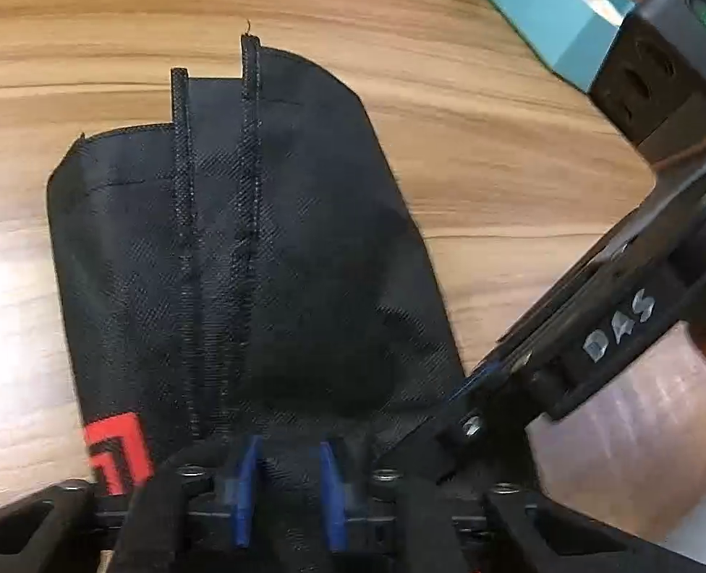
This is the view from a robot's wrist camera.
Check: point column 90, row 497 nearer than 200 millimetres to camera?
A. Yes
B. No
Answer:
A
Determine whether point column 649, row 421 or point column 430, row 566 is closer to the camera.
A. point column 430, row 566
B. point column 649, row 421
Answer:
A
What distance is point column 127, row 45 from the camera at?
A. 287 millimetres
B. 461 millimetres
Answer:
A
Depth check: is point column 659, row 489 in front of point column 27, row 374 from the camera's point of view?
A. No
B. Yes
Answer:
A
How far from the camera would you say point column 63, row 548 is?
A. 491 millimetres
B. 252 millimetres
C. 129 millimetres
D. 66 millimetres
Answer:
D
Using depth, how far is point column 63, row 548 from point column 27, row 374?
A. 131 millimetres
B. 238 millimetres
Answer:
A
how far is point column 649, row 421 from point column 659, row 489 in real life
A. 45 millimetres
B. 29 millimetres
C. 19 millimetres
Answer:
A
